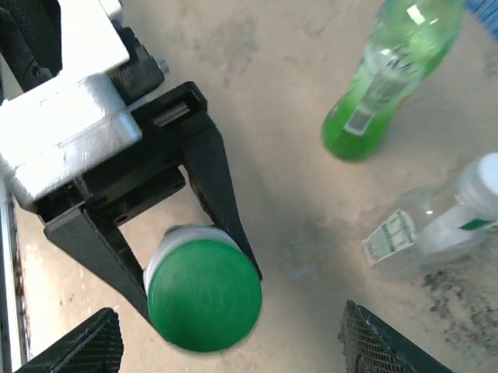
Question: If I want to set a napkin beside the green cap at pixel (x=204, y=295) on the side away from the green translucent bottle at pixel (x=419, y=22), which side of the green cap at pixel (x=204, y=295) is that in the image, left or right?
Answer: left

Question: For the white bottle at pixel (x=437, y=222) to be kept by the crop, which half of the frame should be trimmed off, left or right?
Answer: left

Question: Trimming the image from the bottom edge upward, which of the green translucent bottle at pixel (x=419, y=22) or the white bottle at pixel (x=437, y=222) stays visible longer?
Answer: the green translucent bottle

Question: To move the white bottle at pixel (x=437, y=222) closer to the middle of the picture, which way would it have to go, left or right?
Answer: left

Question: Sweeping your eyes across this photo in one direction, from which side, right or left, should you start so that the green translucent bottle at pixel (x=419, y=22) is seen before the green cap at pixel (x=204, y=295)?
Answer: right

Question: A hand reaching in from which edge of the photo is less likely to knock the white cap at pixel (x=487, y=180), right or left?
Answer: left

